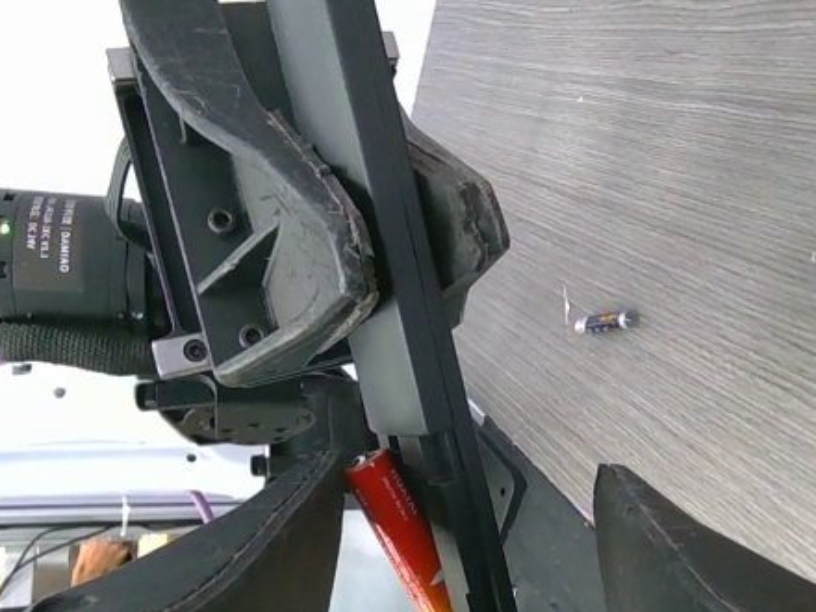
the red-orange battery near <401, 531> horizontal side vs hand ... left
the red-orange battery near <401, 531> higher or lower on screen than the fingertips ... lower
